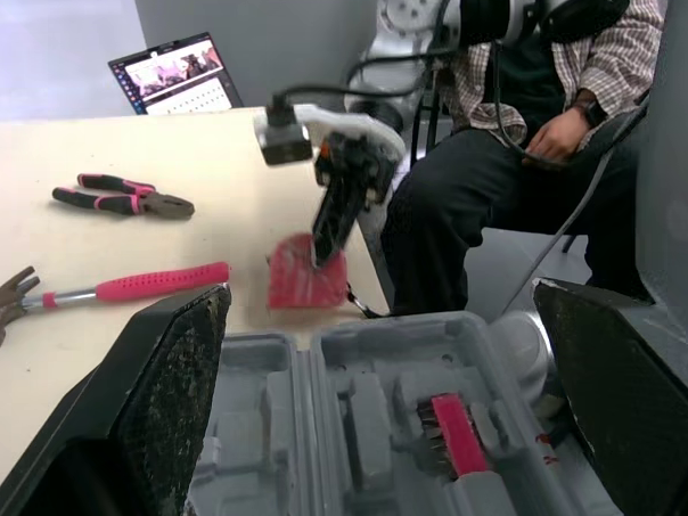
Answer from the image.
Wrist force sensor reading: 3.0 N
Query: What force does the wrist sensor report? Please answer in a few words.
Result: 3.0 N
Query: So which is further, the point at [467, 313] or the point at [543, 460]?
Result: point at [467, 313]
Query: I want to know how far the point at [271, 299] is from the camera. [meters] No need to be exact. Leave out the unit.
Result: 0.32
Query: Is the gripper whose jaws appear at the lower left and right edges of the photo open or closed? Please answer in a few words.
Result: It is open.
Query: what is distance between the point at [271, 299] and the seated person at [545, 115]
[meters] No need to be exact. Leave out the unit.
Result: 0.85
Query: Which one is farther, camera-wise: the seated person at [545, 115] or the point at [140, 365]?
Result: seated person at [545, 115]
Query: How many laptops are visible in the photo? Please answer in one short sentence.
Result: There is one laptop visible.
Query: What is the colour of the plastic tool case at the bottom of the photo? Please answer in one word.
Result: Grey
